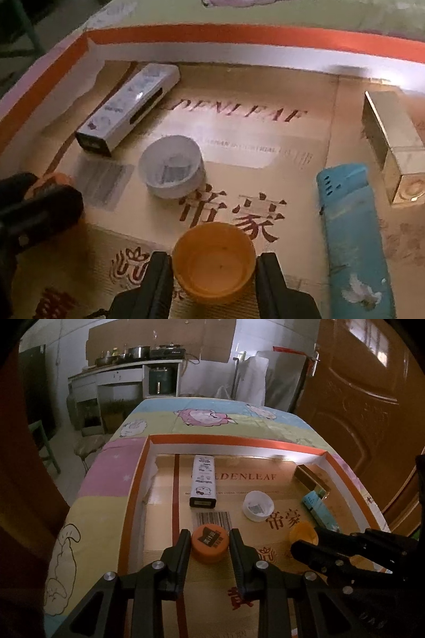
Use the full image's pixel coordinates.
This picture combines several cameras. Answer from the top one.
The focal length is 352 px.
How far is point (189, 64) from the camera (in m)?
0.239
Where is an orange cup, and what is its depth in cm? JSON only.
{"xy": [213, 263], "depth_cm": 12.5}
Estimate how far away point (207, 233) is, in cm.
12.9
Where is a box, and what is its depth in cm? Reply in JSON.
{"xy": [303, 36], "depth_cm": 19.6}
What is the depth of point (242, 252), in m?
0.124
